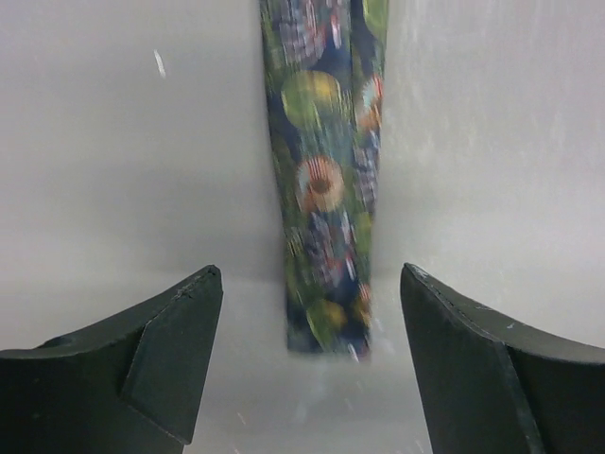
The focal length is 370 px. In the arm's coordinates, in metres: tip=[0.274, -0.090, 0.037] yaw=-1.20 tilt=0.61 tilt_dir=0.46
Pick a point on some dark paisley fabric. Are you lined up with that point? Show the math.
Dark paisley fabric: pixel (322, 44)
Where the gripper would land if it went straight down: (310, 269)
Gap right in the image ≈ 0.005 m
Gap up in the image ≈ 0.088 m
Image right, in the arm's axes = (cos(yaw), sin(yaw)) = (cos(-1.20), sin(-1.20)) = (0.362, -0.932)
Image up, in the arm's axes = (-sin(yaw), cos(yaw)) = (0.932, 0.362)
Move = gap right * image right + gap up * image up = 0.005 * (0.362, -0.932) + 0.088 * (0.932, 0.362) = (0.084, 0.027) m
New position = tip + move = (0.274, -0.090) + (0.084, 0.027) = (0.358, -0.063) m
Distance to move = sqrt(0.084^2 + 0.027^2) = 0.088 m
Lined up (within 0.02 m)? 0.088 >= 0.02, so no
